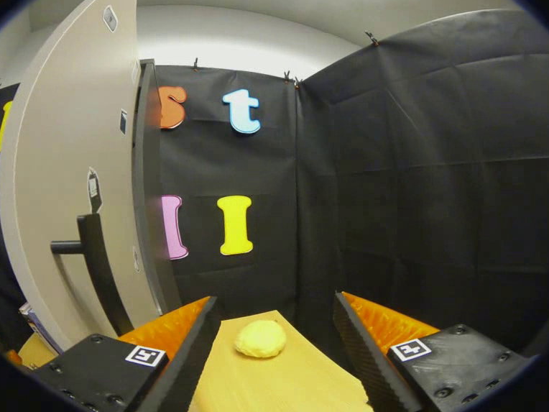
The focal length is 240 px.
<question>Pixel (144, 101) — depth? No need to be exact. Spell it out.</question>
<answer>Thirty-three centimetres.</answer>
<question>Could you check if pixel (379, 193) is closer to the camera than 30 centimetres? (yes/no)</question>
<answer>No.</answer>
<question>Estimate the camera's range to pixel (336, 100). No need to be exact. Spell it out.</question>
<answer>Eighty centimetres.</answer>
<question>Does the camera see pixel (361, 236) from a shorter distance than pixel (269, 232)? (yes/no)</question>
<answer>Yes.</answer>
<question>Depth estimate for pixel (232, 259), please. No need to be exact. Spell it out.</question>
<answer>Ninety-four centimetres.</answer>
<question>How far off is pixel (223, 21) from whoever took this picture? No need to be exact. Spell it out.</question>
<answer>Ninety-eight centimetres.</answer>
